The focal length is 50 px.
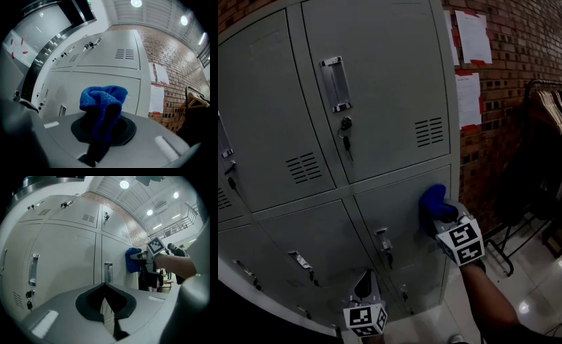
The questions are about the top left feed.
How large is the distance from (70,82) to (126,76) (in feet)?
0.688

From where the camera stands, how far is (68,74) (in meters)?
0.208

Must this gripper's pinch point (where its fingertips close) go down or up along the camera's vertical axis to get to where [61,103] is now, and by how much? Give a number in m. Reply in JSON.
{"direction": "down", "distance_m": 0.026}

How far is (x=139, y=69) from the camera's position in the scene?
12.5 cm

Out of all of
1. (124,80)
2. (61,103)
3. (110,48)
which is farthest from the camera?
(110,48)

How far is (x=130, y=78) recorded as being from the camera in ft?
0.401

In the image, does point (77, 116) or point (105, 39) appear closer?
point (77, 116)

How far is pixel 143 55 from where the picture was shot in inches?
5.43

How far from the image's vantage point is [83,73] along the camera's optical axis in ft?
0.577

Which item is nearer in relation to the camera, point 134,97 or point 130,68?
point 134,97

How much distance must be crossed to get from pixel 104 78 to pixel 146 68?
131 mm

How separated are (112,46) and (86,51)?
0.144 meters

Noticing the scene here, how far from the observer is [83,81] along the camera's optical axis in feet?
0.531

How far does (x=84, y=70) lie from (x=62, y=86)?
0.135 meters

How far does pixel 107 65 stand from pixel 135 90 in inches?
4.49

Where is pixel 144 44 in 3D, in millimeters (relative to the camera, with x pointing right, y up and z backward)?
(198, 202, -170)

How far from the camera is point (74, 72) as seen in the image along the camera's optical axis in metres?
0.199

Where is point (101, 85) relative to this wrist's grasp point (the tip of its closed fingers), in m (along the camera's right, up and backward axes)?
(-0.003, 0.050, -0.031)

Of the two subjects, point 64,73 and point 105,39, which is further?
point 105,39

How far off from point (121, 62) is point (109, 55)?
65 mm

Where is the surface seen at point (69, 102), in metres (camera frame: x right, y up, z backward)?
(-0.124, -0.066, -0.145)

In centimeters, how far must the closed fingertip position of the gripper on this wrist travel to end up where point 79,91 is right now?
9.3

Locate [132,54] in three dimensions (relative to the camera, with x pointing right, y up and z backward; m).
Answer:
(0.100, 0.107, -0.152)

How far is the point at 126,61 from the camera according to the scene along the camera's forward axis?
14.6cm

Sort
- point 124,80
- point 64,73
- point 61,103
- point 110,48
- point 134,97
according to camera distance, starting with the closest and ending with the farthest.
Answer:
point 134,97, point 124,80, point 61,103, point 110,48, point 64,73

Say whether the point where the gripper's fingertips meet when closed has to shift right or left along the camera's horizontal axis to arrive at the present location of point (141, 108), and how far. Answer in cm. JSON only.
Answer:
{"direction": "right", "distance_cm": 8.8}

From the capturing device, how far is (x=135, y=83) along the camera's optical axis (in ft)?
0.375
